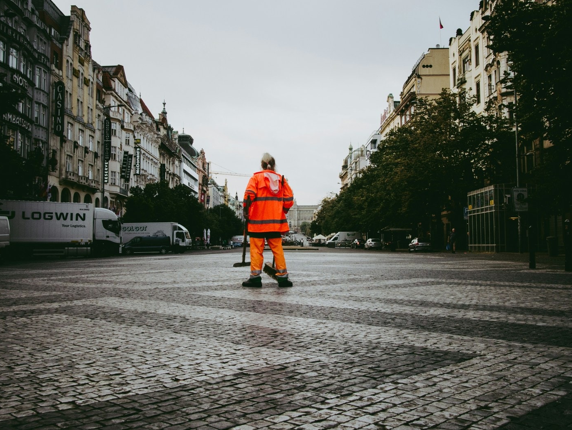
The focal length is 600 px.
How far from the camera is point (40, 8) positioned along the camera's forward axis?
53506mm

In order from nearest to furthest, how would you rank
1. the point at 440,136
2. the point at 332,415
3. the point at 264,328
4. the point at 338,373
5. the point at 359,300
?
the point at 332,415, the point at 338,373, the point at 264,328, the point at 359,300, the point at 440,136

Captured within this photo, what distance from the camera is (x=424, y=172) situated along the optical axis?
42.4 metres

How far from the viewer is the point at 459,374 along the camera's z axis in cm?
396

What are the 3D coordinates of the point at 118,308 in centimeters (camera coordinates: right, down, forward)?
(-211, 117, 759)

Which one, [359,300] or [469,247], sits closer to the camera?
[359,300]

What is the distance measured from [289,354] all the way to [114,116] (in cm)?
7116

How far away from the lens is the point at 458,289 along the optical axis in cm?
1009

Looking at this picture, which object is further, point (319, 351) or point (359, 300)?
point (359, 300)

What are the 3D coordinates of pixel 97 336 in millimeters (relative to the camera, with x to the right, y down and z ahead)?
(-1701, 1100, 5464)

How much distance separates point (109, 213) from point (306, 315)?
36.5 metres

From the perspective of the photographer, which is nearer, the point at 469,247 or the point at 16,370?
the point at 16,370

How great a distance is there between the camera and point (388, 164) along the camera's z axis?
158ft

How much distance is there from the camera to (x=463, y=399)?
3.36m

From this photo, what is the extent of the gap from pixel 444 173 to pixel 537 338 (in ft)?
127

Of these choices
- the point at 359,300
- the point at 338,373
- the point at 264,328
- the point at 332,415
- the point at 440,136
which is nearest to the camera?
the point at 332,415

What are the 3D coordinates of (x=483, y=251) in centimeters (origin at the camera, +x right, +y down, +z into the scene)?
(1298, 238, 3957)

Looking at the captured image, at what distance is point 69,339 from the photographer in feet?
17.5

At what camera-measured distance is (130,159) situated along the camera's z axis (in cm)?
7128

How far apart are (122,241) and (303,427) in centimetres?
4572

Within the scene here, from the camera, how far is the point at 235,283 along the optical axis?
36.5 ft

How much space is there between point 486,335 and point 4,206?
31334mm

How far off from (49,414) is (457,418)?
2089 millimetres
